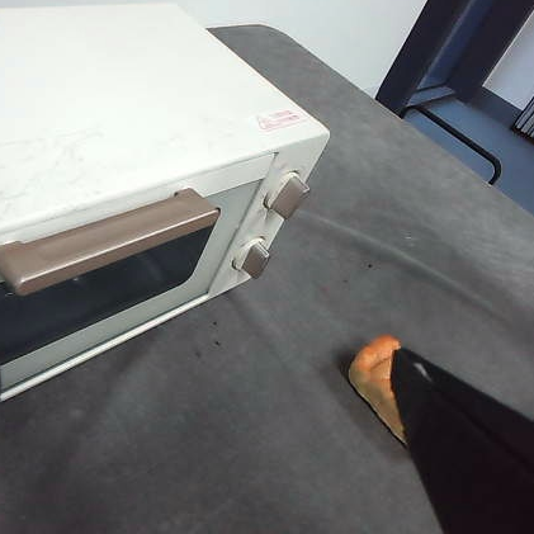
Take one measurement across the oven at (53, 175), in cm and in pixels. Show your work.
Real size ≈ 27.7 cm
Edge pixels: (47, 9), (62, 371)
Apparent size = √((62 - 47)² + (371 - 9)²) = 362 px
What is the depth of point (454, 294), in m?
0.688
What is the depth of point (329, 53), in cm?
137.4
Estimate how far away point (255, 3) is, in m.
1.074
